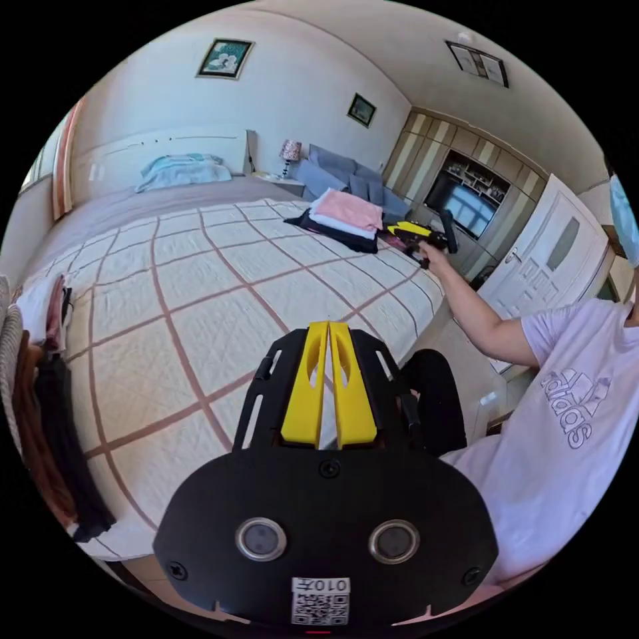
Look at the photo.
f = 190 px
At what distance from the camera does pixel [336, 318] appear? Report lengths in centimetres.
46.8 centimetres from the camera.

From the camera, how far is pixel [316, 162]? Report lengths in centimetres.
Close to 196.7 centimetres.

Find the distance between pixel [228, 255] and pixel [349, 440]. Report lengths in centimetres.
approx 60.1 centimetres

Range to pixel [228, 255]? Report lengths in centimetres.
About 51.3 centimetres from the camera.

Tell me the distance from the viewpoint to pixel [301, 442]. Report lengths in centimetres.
Around 6.1 centimetres.

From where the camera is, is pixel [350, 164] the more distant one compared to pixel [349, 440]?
Yep

